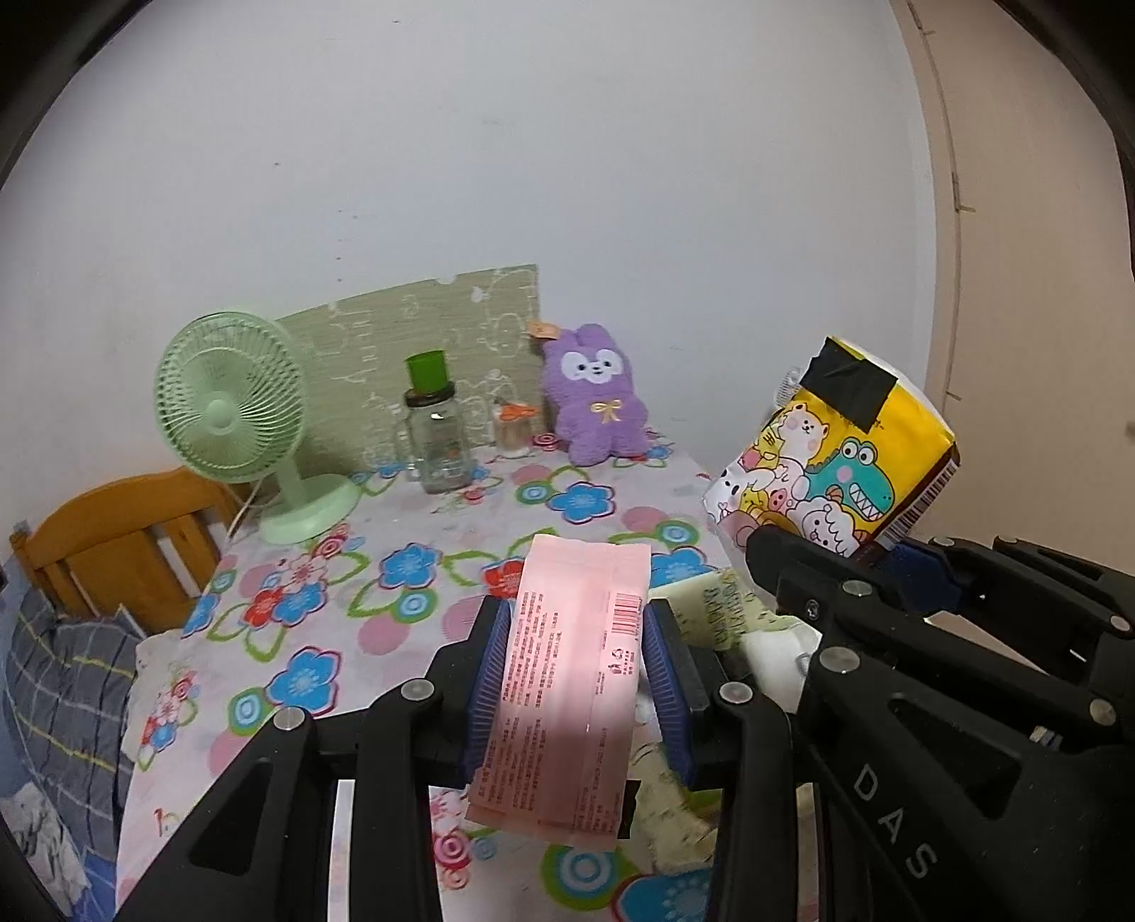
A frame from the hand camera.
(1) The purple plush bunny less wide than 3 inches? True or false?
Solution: False.
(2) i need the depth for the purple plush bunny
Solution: 23.9 inches.
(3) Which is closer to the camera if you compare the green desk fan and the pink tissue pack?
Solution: The pink tissue pack.
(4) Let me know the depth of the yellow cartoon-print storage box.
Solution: 3.9 inches.
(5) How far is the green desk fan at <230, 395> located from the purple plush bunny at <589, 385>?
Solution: 18.5 inches.
